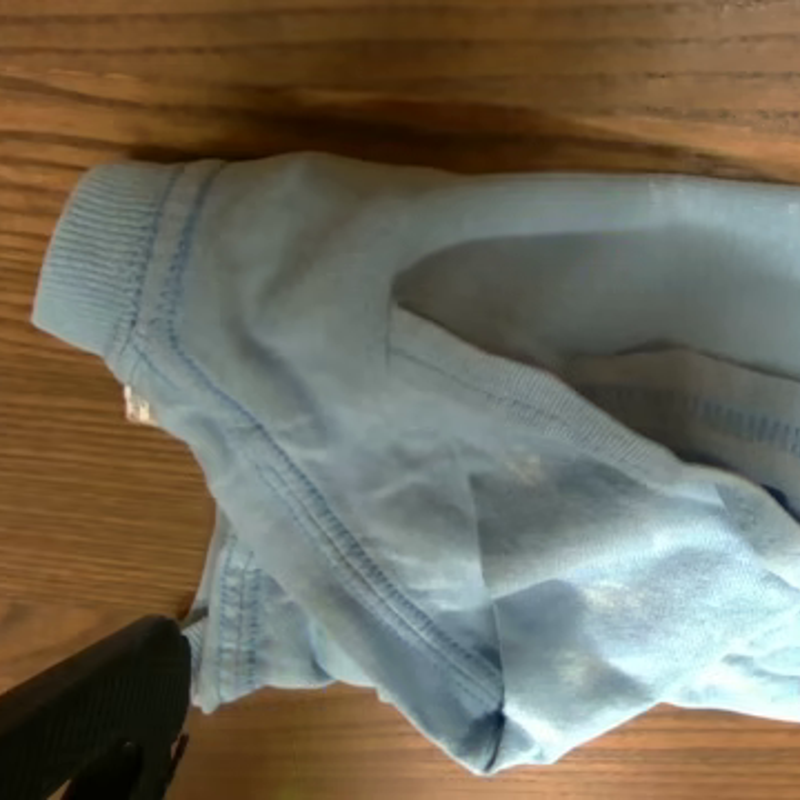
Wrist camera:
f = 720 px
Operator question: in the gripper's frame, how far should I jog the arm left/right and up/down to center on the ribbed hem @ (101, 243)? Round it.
left by 8 centimeters, then up by 4 centimeters
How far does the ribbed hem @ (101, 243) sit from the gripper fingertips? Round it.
11 centimeters
